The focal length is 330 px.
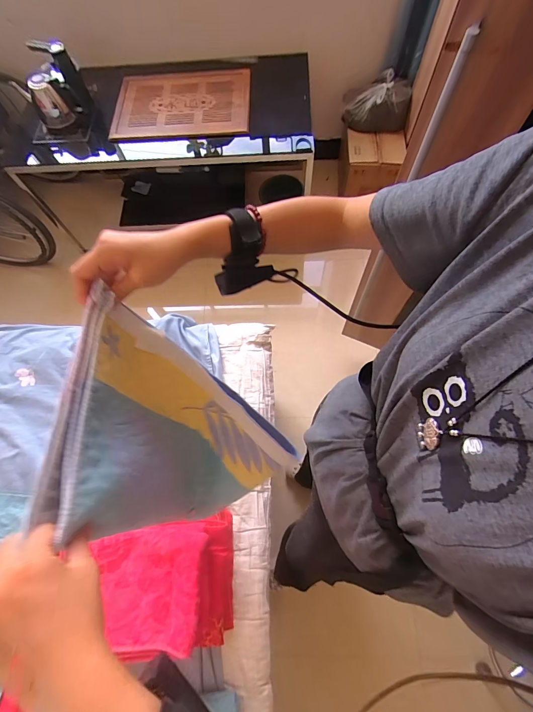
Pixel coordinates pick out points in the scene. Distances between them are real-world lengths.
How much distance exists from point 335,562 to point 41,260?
1993 mm

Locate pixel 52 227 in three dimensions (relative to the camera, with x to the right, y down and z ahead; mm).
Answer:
(-1018, -609, 1569)

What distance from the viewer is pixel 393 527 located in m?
0.36

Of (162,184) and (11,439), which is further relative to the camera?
(162,184)

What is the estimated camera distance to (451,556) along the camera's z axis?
21.7 centimetres

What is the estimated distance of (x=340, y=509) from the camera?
42.7 centimetres

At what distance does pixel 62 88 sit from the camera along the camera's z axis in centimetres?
125.3

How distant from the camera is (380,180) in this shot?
1486 mm

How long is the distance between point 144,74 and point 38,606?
6.099 feet

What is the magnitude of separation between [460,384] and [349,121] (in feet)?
5.28

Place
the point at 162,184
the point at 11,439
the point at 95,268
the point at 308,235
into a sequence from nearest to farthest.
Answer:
the point at 95,268 < the point at 308,235 < the point at 11,439 < the point at 162,184

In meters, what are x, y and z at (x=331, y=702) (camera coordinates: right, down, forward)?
(0.200, 1.069, 1.019)

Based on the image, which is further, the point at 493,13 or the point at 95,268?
the point at 493,13

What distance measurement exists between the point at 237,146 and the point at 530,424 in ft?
7.64

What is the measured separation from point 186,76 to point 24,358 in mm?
1277

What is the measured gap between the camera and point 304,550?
657 millimetres

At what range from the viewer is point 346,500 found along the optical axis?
41.5 centimetres

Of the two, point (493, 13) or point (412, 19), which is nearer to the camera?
point (493, 13)

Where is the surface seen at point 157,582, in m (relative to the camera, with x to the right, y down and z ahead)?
(-0.213, 0.441, 0.644)

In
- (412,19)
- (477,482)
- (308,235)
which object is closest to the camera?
(477,482)

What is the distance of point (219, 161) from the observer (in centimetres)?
124.6

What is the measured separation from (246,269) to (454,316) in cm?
24.0

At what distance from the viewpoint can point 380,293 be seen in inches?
40.21
